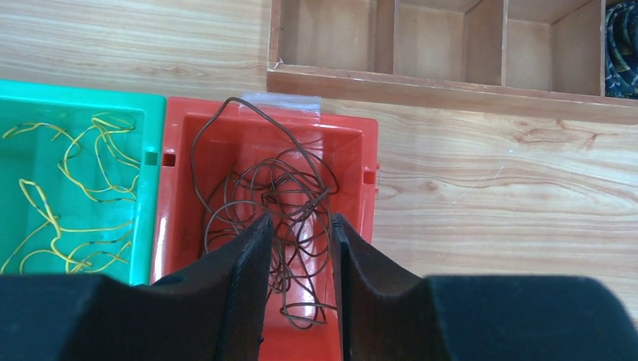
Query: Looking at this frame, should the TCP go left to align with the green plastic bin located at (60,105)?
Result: Yep
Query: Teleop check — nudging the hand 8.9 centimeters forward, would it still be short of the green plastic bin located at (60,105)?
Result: Nope
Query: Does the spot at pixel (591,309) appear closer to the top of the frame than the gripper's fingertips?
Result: Nope
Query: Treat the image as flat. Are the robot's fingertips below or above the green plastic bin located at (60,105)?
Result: Below
